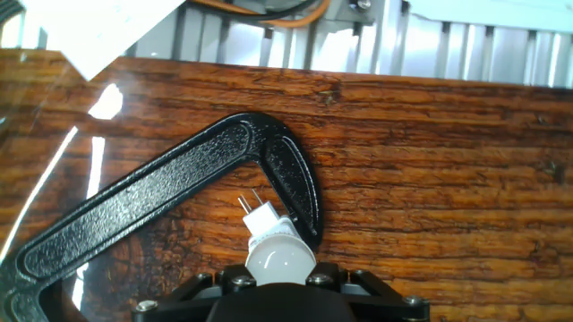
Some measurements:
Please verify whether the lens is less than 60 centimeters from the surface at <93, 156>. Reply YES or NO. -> YES.
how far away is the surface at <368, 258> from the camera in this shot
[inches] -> 14.6 inches.
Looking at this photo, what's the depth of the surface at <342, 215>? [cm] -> 36.9 centimeters.
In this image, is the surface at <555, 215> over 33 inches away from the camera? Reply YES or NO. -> NO.
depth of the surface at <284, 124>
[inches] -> 14.0 inches.
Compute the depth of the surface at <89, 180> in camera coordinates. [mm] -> 366 millimeters.
